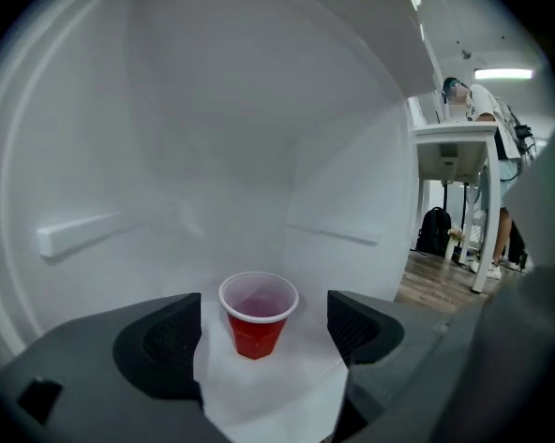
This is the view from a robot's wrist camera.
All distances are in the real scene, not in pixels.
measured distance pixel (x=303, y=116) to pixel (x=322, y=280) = 0.22 meters.
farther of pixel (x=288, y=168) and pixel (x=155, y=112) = Pixel (x=288, y=168).
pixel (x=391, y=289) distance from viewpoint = 0.11 meters.
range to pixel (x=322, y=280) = 0.17 meters.
